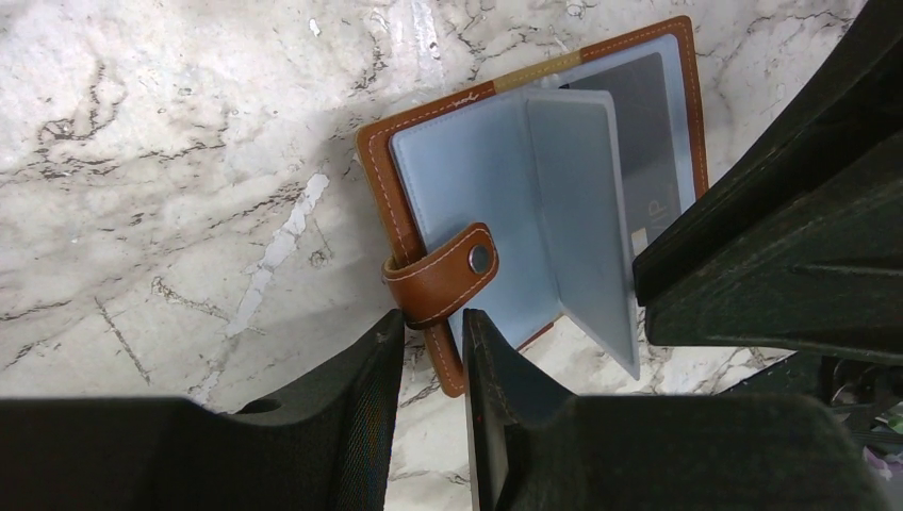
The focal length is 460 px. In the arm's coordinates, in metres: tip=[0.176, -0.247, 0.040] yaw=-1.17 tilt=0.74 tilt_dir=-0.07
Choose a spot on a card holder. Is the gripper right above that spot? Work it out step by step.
Card holder: pixel (469, 160)
Where the gripper would land: (433, 318)
Gap right in the picture ≈ 0.018 m
Gap up in the picture ≈ 0.050 m
Picture right, in the arm's axes = (cos(yaw), sin(yaw)) = (cos(-1.17), sin(-1.17)) = (0.390, -0.921)
Picture up, in the arm's axes = (-sin(yaw), cos(yaw)) = (0.921, 0.390)
Move = gap right × picture right + gap up × picture up = 0.018 × (0.390, -0.921) + 0.050 × (0.921, 0.390) = (0.053, 0.003) m
Target = tip + move = (0.176, -0.247) + (0.053, 0.003) = (0.229, -0.244) m
Distance to move = √(0.053² + 0.003²) = 0.053 m
Lined up (within 0.02 m)? 0.053 ≥ 0.02, so no
